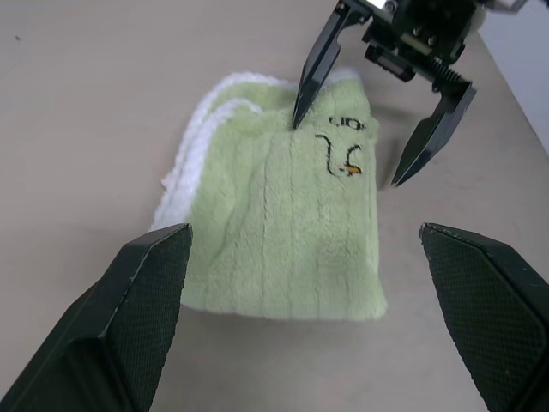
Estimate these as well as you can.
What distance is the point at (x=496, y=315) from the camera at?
6.8 cm
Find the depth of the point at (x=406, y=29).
18.2 cm
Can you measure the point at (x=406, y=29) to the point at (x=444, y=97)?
5.1 cm
